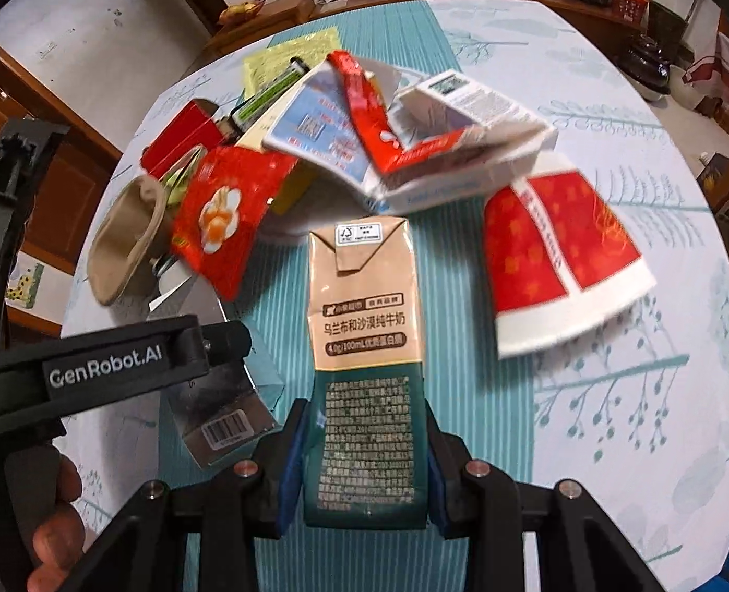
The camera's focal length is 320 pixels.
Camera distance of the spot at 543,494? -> Around 6.5cm.
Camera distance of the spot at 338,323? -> Around 10.4cm.
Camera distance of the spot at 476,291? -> Around 15.0cm.
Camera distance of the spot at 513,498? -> Around 5.9cm.
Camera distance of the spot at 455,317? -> Around 14.9cm.
